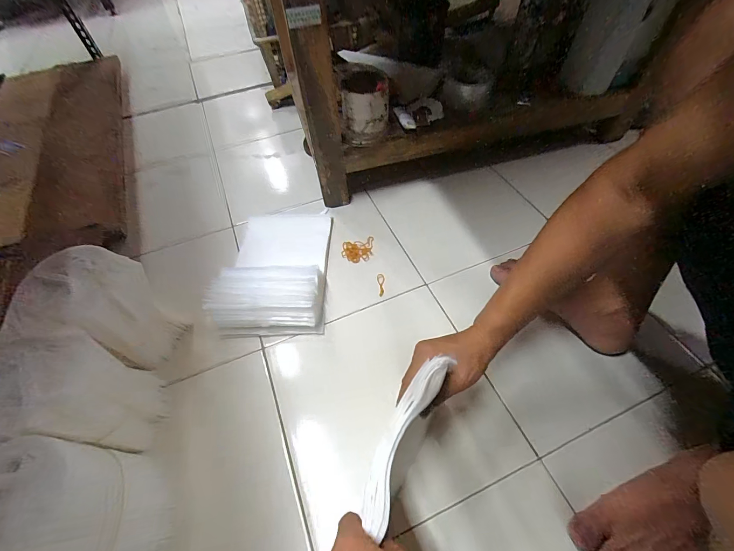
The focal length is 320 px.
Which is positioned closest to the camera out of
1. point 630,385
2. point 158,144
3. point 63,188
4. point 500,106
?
point 630,385

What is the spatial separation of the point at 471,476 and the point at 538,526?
0.084m

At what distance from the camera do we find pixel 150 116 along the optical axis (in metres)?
1.052

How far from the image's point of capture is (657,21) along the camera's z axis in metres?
0.603

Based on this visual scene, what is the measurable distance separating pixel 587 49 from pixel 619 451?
2.259 feet

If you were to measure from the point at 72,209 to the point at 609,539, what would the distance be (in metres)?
1.159

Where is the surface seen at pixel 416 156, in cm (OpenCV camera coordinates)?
(10.3, -24.8, 66.9)

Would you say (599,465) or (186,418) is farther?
(186,418)

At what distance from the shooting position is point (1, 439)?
30.7cm

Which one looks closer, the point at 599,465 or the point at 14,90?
the point at 599,465

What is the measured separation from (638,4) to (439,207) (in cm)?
48.3

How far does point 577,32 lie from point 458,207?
0.378 meters

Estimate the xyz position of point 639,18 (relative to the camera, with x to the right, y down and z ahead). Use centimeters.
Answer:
(49.9, -47.0, 59.0)

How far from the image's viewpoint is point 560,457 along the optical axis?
0.417 m

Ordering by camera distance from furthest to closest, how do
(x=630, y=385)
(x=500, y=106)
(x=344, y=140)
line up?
1. (x=500, y=106)
2. (x=344, y=140)
3. (x=630, y=385)

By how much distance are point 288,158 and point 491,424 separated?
75.9 centimetres

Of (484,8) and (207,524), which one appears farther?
(484,8)

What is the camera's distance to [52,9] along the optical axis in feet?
6.010

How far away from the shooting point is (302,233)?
667 millimetres

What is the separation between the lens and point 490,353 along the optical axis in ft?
1.202

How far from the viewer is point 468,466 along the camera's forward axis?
41.8 cm

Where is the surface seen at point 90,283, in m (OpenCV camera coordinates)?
(-0.351, 0.011, 0.409)

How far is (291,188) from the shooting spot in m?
0.880
